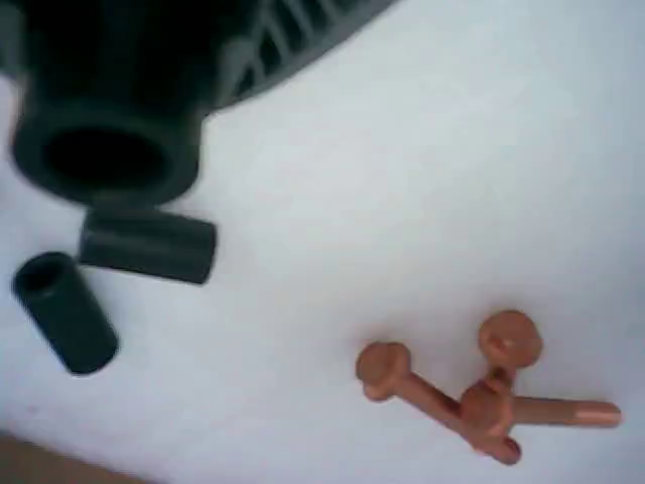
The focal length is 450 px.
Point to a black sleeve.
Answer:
(106, 150)

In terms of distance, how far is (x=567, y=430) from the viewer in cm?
19.3

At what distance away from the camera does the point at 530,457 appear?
0.192m

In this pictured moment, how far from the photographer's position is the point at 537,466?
190mm
